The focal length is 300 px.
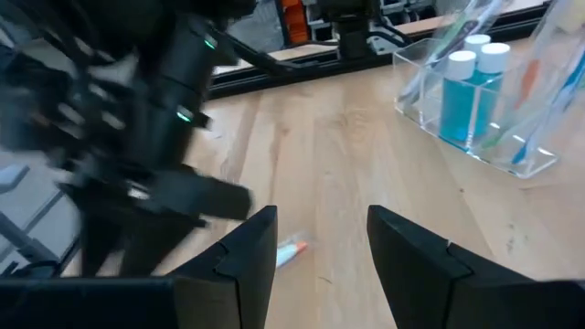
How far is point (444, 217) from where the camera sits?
0.851 feet

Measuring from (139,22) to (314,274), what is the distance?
220 millimetres

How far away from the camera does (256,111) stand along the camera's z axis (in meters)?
0.49

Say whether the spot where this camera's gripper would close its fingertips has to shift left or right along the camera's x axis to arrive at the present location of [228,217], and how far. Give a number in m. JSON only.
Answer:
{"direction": "left", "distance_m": 0.047}

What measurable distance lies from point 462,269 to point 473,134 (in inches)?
11.02

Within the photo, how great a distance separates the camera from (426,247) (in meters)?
0.07

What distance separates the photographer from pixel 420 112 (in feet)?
1.14

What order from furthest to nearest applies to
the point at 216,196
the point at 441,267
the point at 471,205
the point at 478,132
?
the point at 478,132
the point at 471,205
the point at 216,196
the point at 441,267

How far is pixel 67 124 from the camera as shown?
0.15m

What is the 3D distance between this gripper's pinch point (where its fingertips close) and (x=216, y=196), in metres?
0.07

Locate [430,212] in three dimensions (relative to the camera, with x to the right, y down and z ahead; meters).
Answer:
(0.123, 0.042, 0.266)

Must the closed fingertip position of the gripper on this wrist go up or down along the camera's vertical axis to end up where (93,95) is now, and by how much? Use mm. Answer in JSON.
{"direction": "up", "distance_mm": 58}

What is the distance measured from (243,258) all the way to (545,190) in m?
0.30

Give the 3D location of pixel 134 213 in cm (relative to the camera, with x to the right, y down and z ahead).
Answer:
(-9.3, 2.8, 17.2)

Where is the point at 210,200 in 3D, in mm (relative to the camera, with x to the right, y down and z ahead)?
(-43, 18, 153)

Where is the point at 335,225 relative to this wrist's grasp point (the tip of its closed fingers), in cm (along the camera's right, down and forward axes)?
(2.9, 3.8, 17.1)

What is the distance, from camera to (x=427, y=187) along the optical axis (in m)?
0.29

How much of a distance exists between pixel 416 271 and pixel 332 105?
15.55 inches

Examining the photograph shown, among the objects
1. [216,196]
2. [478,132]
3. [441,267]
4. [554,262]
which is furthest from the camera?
[478,132]

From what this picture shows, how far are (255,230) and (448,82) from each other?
282 millimetres

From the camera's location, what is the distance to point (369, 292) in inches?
8.86

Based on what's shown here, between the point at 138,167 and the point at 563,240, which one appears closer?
the point at 138,167

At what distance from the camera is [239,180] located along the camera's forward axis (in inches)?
14.39

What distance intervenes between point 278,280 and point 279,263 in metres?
0.01

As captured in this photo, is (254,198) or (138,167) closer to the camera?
(138,167)

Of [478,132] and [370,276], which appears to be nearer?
[370,276]

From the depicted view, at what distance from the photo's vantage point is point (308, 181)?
335mm
